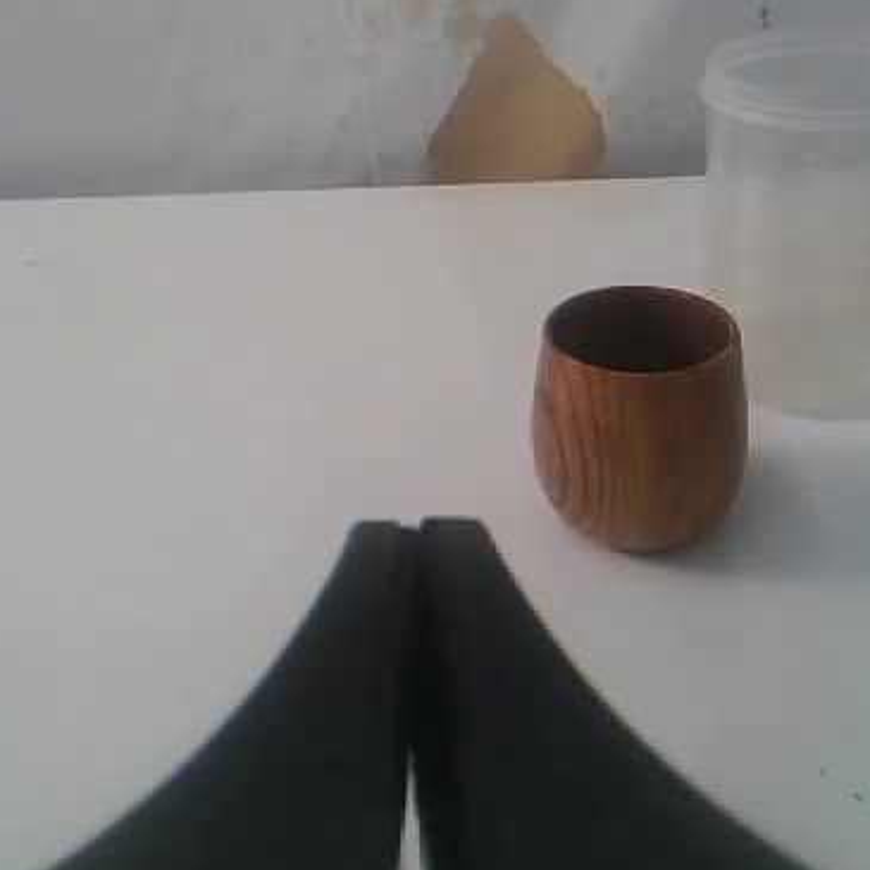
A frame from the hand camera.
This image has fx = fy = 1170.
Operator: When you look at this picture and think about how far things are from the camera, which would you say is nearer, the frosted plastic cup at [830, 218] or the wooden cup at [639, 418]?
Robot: The wooden cup
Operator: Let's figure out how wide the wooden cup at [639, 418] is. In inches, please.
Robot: 2.9 in
